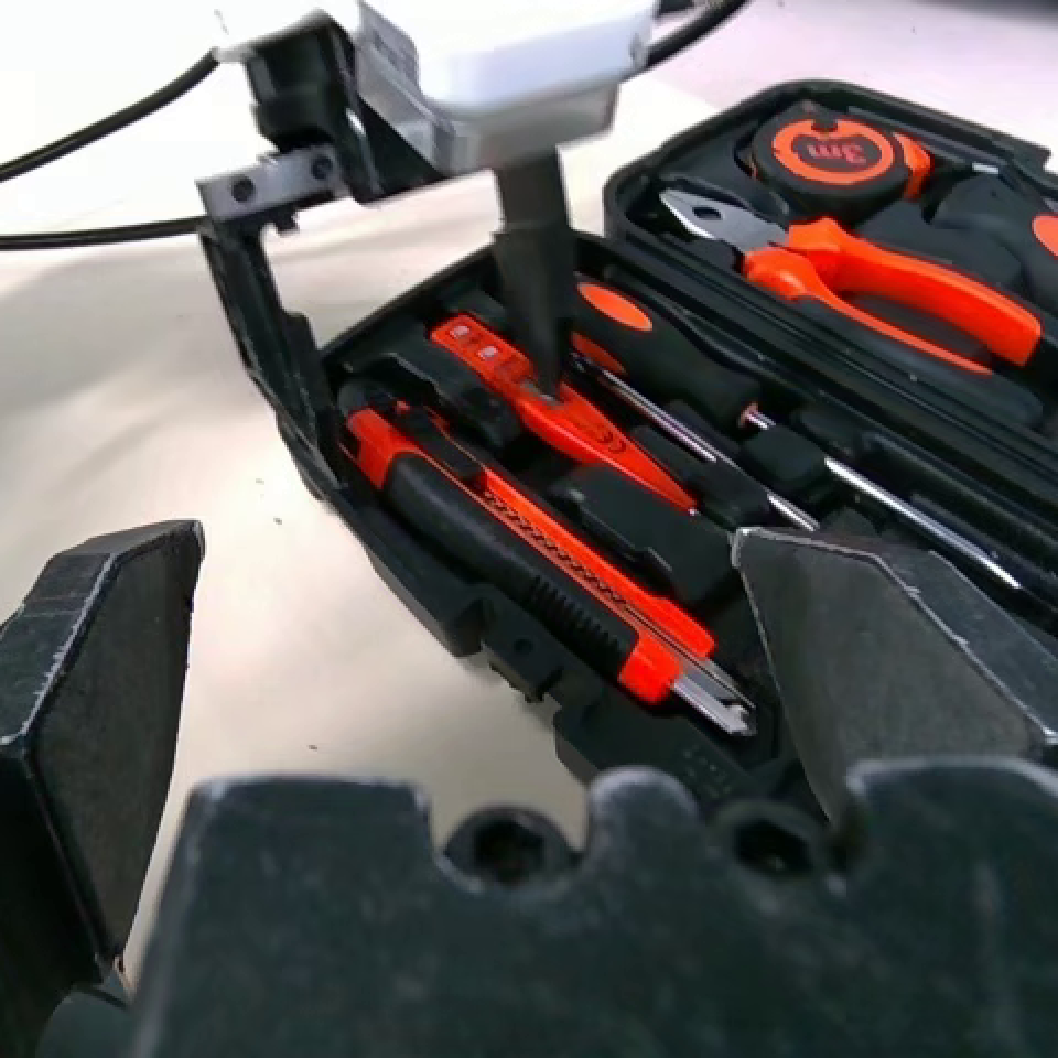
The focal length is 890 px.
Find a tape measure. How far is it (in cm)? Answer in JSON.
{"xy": [832, 164], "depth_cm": 32.0}
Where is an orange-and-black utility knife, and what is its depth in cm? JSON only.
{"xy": [450, 497], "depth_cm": 24.2}
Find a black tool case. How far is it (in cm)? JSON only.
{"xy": [1056, 519], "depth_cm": 22.4}
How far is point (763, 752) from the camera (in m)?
0.20
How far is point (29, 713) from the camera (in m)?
0.06
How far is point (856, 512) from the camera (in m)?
0.24
